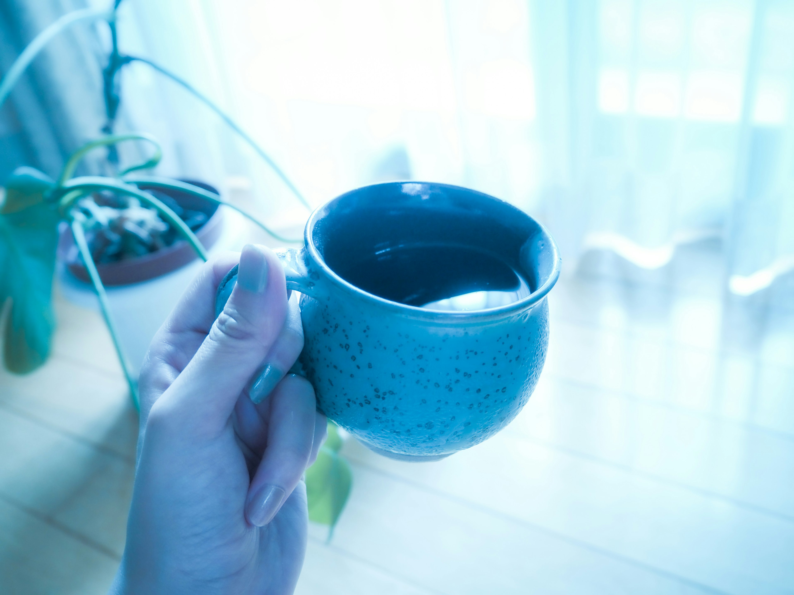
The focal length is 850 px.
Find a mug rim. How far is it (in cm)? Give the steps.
Location: (425, 311)
Edge pixels: (303, 244), (556, 282)
Size in the image = √((556 - 303)² + (282 - 244)²) = 256 px
Physical size ≈ 8.3 cm
Depth = focal length · physical size / size in the image = 850 · 8.3 / 256 = 27.6 cm
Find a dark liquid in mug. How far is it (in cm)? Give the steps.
Location: (437, 277)
Edge pixels: (335, 270), (529, 286)
Size in the image = √((529 - 335)² + (286 - 270)²) = 195 px
Physical size ≈ 7.7 cm
Depth = focal length · physical size / size in the image = 850 · 7.7 / 195 = 33.6 cm
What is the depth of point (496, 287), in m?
0.330
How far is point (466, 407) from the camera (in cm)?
28.9
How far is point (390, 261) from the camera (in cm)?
34.3
